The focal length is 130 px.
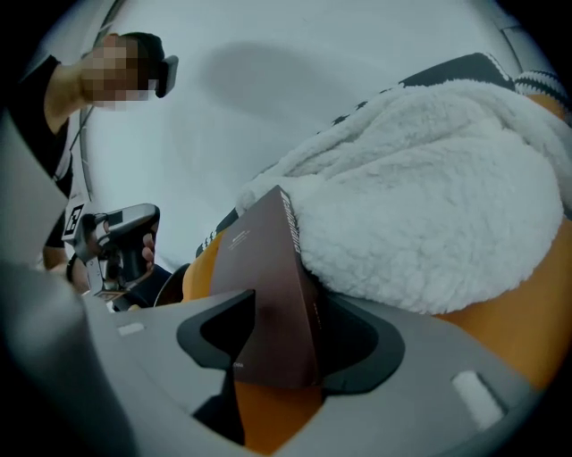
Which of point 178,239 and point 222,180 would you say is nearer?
point 222,180

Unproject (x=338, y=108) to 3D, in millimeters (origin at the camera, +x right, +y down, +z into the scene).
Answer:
(119, -278, 256)

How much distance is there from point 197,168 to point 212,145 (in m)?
0.11

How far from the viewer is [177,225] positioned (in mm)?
626

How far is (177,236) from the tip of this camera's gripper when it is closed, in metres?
0.87

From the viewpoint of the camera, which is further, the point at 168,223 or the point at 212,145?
the point at 168,223

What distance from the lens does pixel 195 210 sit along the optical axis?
1.759ft

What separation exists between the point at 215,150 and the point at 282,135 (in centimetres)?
22.7

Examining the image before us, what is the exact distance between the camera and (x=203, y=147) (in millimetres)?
378

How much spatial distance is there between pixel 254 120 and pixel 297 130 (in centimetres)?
12.2

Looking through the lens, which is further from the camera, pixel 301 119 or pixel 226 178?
pixel 226 178

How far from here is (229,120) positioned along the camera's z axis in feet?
1.05

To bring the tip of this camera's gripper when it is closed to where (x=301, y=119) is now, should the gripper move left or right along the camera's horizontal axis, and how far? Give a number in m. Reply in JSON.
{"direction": "right", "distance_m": 0.040}

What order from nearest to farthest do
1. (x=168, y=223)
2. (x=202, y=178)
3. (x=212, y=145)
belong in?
1. (x=212, y=145)
2. (x=202, y=178)
3. (x=168, y=223)

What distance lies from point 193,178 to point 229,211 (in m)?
0.20

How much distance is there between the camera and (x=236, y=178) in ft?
1.36

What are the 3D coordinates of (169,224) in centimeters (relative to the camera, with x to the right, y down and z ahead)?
(-69.7, 0.2, 64.7)

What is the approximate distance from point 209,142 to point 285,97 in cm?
27.2

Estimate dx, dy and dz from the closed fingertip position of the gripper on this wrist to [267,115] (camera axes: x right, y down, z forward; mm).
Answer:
(-47, -339, 192)

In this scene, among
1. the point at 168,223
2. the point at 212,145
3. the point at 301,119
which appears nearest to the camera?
the point at 301,119

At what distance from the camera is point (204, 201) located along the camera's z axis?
49.7cm

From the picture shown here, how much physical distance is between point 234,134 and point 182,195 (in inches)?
15.02

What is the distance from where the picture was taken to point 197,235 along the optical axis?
0.62m

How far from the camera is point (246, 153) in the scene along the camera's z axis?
36.6 centimetres

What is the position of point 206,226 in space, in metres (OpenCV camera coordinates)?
(-0.374, 0.009, 0.569)

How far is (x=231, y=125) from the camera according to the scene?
32.7 cm
